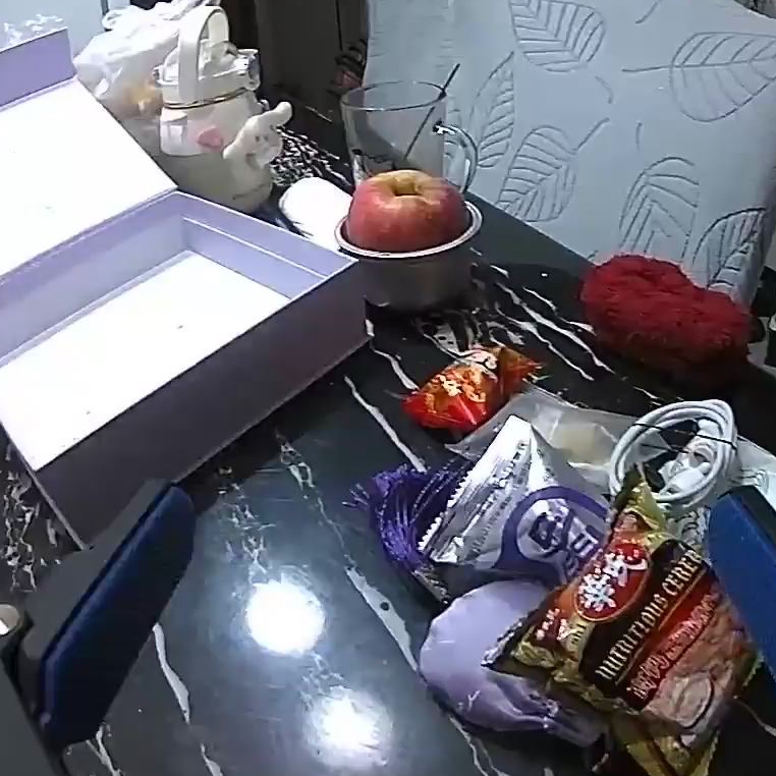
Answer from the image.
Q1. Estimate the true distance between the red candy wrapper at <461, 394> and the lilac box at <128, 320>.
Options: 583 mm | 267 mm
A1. 267 mm

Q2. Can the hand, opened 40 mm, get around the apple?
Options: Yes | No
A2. No

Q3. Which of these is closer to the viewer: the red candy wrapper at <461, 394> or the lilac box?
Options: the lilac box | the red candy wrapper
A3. the red candy wrapper

